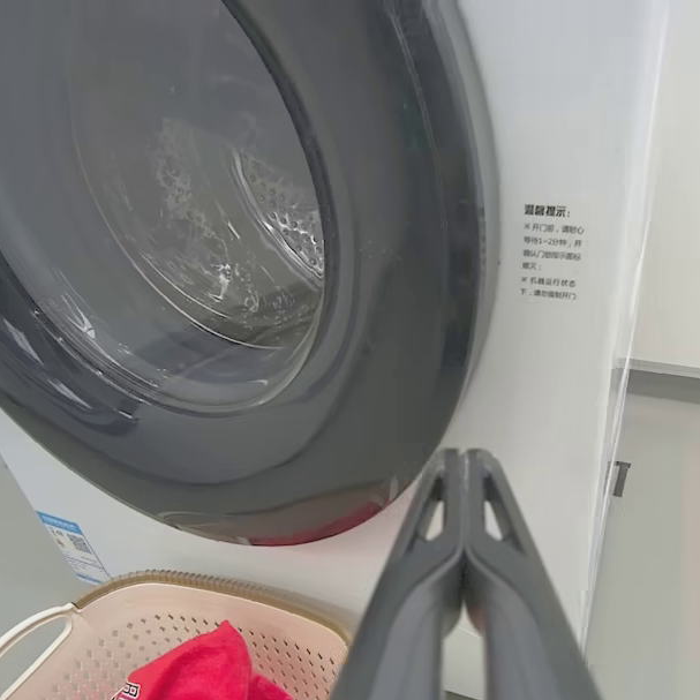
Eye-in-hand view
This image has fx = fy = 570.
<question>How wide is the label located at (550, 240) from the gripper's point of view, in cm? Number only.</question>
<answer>2.9</answer>
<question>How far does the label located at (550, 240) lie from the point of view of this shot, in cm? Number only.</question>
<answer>25.9</answer>
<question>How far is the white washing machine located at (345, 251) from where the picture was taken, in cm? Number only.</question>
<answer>25.9</answer>
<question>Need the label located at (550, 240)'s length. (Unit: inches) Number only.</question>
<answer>1.8</answer>
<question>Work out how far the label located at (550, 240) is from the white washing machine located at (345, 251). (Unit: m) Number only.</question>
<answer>0.094</answer>
